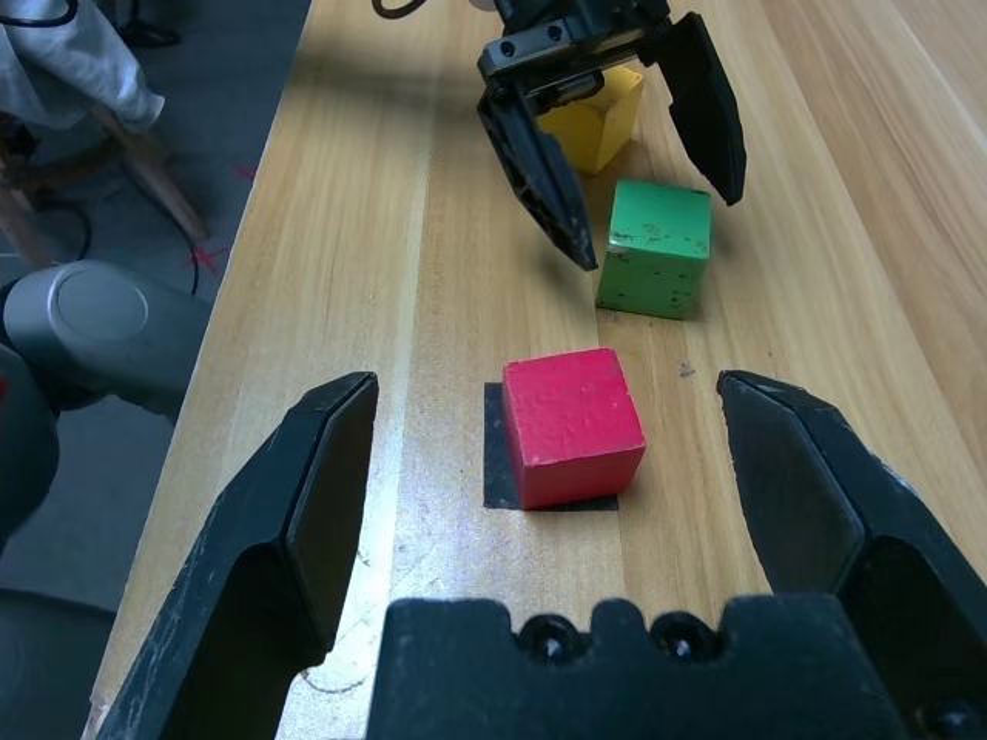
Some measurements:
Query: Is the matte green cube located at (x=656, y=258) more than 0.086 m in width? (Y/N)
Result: N
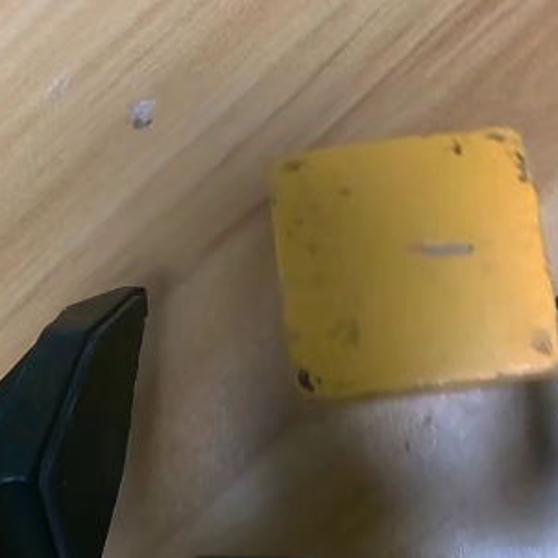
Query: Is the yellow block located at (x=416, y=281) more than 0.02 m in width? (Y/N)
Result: Y
